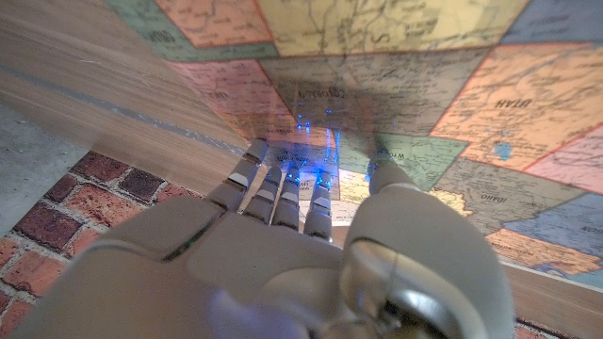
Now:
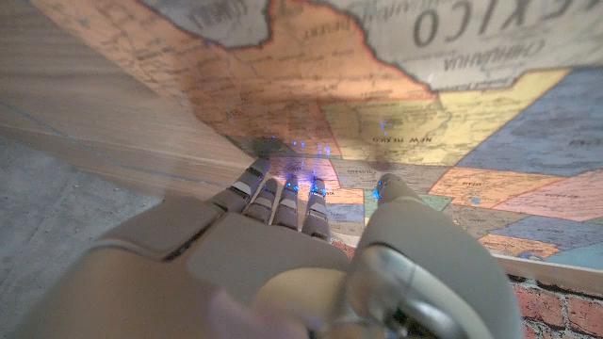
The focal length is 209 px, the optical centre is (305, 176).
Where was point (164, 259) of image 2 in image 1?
on the gripper
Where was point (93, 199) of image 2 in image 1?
out of view
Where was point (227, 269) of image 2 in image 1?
moved
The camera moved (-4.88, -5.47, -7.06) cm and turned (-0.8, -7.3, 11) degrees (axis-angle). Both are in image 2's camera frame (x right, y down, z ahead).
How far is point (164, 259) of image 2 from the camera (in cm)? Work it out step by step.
In image 1: it moves with the camera, so can't triangulate
Depth ≈ 6.2 cm
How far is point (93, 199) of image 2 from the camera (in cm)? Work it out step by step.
In image 1: out of view, so can't triangulate
Depth ≈ 49.8 cm
